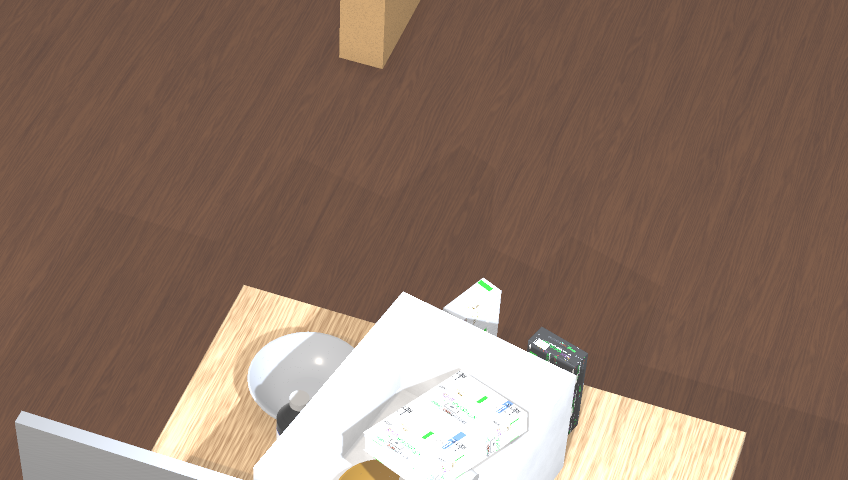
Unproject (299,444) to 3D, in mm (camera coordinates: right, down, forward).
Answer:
(-181, 297, 3208)

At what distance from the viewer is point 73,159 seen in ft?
16.061

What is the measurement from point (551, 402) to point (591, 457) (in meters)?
0.246

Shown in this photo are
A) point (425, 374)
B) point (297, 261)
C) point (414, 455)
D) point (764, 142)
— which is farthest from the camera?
point (764, 142)

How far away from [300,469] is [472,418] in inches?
10.45

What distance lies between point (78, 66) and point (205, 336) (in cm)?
88.4

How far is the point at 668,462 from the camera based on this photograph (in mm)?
3420

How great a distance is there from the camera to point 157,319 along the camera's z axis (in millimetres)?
4584

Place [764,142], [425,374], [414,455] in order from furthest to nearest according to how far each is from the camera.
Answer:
[764,142] > [425,374] > [414,455]

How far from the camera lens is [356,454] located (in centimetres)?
340.2

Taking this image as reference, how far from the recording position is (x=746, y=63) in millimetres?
5208

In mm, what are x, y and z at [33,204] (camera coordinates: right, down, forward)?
(-849, -77, 4796)

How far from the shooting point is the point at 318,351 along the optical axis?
3.511 m

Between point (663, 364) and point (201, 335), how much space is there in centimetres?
95.6

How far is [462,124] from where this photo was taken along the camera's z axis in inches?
197.83

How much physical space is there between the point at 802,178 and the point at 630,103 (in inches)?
17.22

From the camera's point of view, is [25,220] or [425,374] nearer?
[425,374]

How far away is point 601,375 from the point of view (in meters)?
4.530

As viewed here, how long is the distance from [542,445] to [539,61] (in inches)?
81.56

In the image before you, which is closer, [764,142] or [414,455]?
[414,455]

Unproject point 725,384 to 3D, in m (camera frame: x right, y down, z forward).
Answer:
(0.619, 0.297, 4.527)

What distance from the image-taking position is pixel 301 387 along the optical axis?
3.487 m
